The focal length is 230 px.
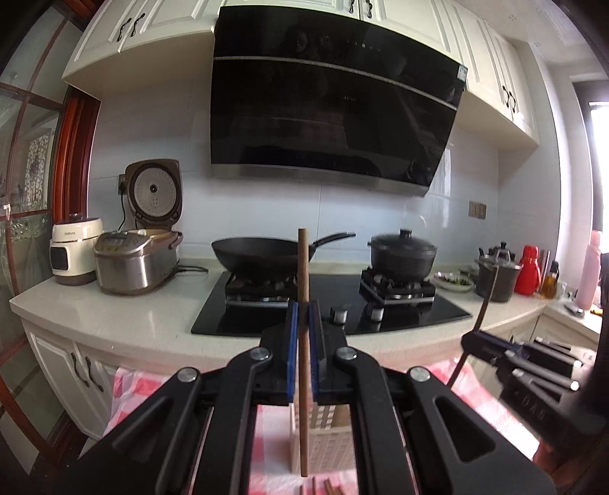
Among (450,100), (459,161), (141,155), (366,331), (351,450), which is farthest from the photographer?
(459,161)

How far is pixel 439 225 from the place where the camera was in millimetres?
1089

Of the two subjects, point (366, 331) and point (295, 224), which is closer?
point (366, 331)

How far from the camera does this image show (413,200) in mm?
1035

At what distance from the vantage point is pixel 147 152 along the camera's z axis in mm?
800

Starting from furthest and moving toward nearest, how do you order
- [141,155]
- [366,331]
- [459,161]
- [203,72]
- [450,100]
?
[459,161]
[141,155]
[203,72]
[450,100]
[366,331]

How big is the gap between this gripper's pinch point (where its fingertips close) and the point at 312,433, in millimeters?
184

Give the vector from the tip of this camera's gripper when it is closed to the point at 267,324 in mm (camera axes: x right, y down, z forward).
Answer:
(-85, 139, 402)

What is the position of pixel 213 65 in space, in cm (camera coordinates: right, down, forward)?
(-27.9, -57.5, 52.1)

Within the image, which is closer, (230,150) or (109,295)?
(109,295)

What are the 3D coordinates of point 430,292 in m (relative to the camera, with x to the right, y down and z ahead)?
(0.425, 0.139, 0.700)

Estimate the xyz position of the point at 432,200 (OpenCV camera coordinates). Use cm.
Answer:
(66.1, -25.8, 105.4)

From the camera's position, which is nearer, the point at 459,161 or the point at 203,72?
the point at 203,72

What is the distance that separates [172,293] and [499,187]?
1.833m

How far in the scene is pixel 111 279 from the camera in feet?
1.704

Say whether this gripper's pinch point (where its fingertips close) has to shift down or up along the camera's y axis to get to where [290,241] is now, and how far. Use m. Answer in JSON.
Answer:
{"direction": "up", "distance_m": 0.065}

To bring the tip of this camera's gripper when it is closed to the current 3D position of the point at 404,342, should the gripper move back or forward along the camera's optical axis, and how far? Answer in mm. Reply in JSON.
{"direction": "forward", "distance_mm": 347}

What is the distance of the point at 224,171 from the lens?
795 mm

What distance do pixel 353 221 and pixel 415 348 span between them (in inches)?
25.69

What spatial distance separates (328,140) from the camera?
0.753m

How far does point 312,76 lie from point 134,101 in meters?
0.846

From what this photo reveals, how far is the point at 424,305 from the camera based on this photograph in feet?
2.224

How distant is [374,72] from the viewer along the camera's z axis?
1.901ft

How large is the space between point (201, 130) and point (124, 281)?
66.4 centimetres

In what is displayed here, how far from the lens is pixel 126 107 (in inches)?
28.28

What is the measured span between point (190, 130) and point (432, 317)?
1.123 meters

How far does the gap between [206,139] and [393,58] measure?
30.72 inches
